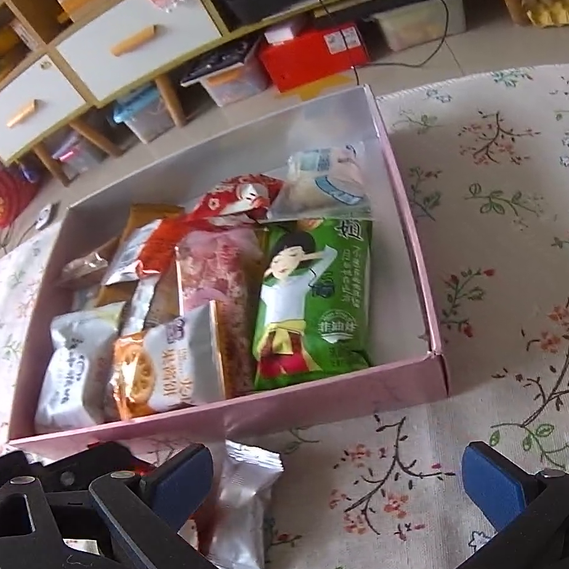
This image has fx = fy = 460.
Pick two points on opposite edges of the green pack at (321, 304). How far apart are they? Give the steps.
True size ≈ 4.8 cm
Opposite edges: (259, 304), (367, 305)
Size in pixels = √((367 − 259)² + (305 − 304)²) = 108 px
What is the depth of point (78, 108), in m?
0.915
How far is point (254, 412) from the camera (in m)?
0.192
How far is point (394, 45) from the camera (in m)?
0.885
